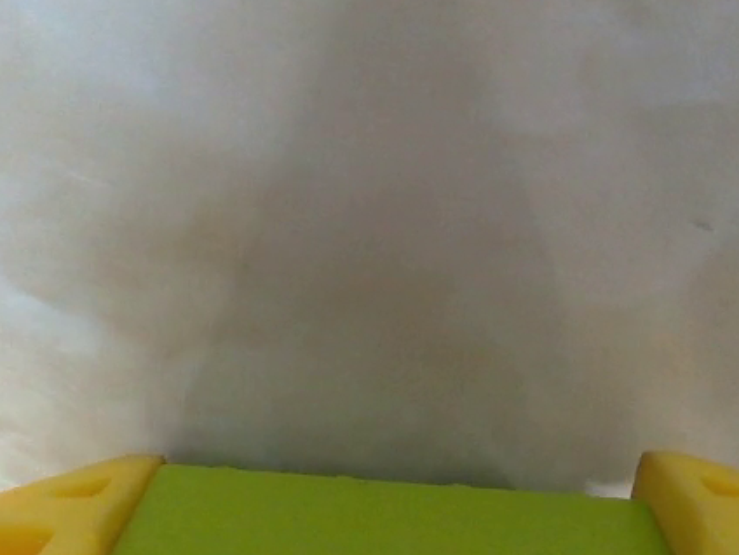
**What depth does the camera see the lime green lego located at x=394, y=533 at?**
7.7 centimetres

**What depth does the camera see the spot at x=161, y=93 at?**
7.9 centimetres

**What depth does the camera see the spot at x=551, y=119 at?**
8.0 centimetres

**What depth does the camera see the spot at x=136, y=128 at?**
8.0 centimetres

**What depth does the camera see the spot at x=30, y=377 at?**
9.2 centimetres

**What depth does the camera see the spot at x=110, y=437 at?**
9.6 centimetres

